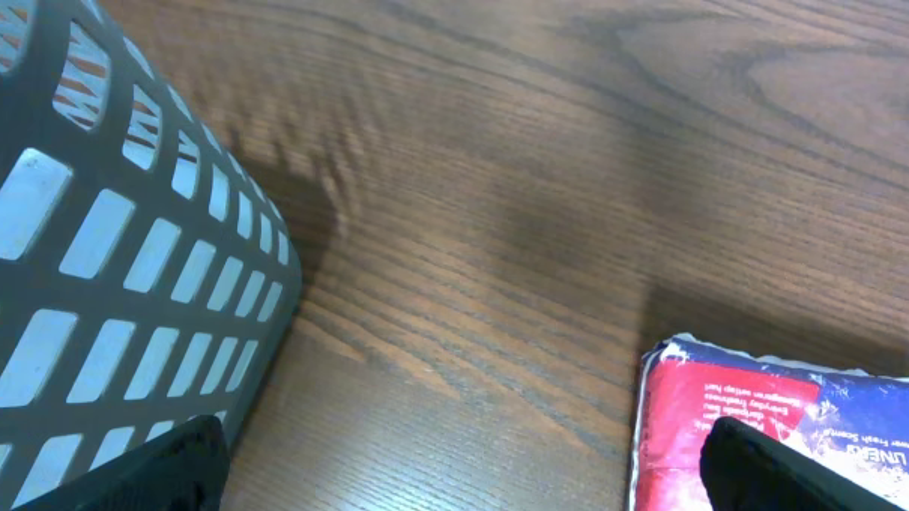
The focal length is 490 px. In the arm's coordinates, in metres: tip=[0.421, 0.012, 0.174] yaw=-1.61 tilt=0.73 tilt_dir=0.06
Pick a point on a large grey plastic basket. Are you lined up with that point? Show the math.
Large grey plastic basket: at (140, 262)
Where the gripper would land if lowered vertically: (487, 419)
Offset right in the image ~ -0.102 m
Offset up in the image ~ 0.049 m
Image right, in the arm's axes = (cos(yaw), sin(yaw)) = (cos(-1.61), sin(-1.61)) = (-0.039, -0.999)
Image up, in the arm's axes = (-sin(yaw), cos(yaw)) = (0.999, -0.039)
Move = offset right * image right + offset up * image up = -0.102 * (-0.039, -0.999) + 0.049 * (0.999, -0.039) = (0.053, 0.100) m
New position = tip + move = (0.421, 0.012) + (0.053, 0.100) = (0.474, 0.112) m
Length of the move = sqrt(0.053**2 + 0.100**2) = 0.113 m
Lined up (within 0.02 m)? 0.113 >= 0.02, so no
